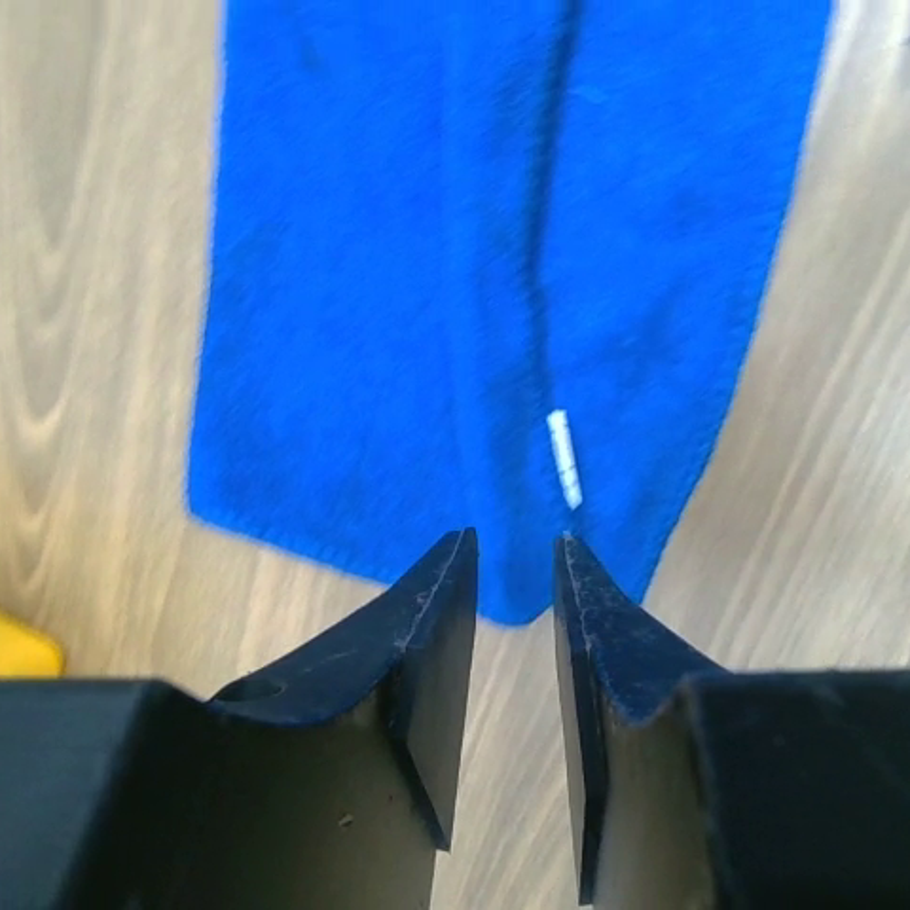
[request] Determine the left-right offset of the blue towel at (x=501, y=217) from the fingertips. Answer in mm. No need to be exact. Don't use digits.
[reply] four millimetres left
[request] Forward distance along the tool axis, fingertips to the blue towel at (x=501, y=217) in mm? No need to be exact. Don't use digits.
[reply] eighty-one millimetres
